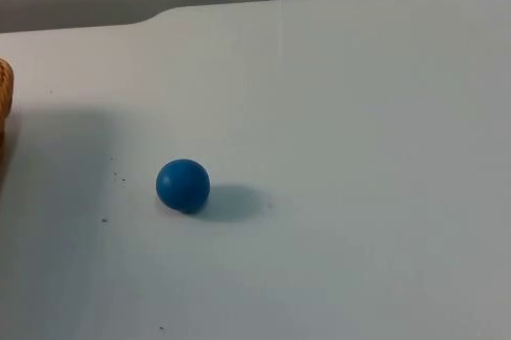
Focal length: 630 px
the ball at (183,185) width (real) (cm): 4.3
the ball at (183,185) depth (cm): 49.2
